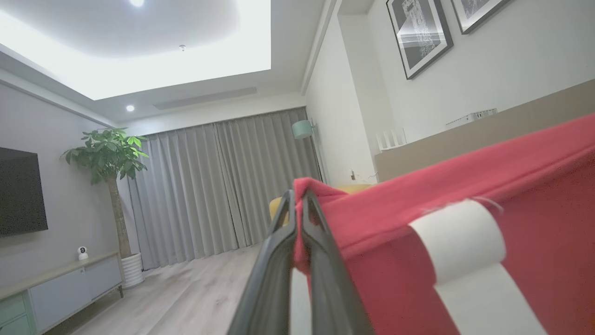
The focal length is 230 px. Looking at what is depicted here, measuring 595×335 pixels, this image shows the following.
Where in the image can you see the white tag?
[458, 237]

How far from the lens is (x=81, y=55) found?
6.952 ft

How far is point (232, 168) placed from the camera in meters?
3.665

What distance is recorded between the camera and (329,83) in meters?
2.506

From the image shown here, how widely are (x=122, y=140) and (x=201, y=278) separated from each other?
2.024 m

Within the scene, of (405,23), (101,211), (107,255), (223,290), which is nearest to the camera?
(405,23)

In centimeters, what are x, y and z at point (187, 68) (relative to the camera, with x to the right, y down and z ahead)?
(-131.9, -130.9, 270.5)

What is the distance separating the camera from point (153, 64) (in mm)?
2514

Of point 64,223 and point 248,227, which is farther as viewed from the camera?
point 248,227

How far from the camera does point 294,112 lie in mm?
3841

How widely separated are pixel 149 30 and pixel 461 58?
2514mm

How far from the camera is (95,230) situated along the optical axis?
2.612 meters

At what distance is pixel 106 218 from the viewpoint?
284.1 centimetres

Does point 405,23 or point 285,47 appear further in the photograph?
point 285,47

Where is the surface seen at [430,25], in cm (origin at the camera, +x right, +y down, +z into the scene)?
(79.2, -89.8, 130.3)

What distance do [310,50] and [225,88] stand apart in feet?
4.472

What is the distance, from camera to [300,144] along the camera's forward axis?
3.807m

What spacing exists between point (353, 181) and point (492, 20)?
165.9 centimetres
